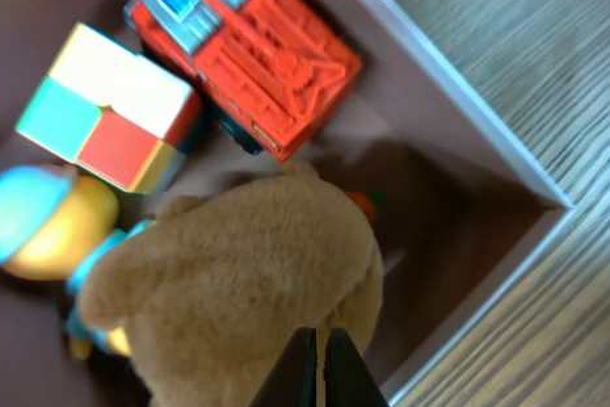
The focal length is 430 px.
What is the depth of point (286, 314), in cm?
12.7
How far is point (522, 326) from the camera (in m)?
0.239
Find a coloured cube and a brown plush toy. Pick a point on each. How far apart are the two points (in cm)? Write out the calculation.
Coloured cube: pixel (112, 112), depth ≈ 16.4 cm
Brown plush toy: pixel (252, 264), depth ≈ 13.2 cm
Gap in the image plane ≈ 8.1 cm
Depth gap = 16.4 - 13.2 = 3.2 cm
Distance = √(gap in the image plane² + depth gap²) = √(8.1² + 3.2²) = 8.7 cm
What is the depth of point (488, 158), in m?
0.157
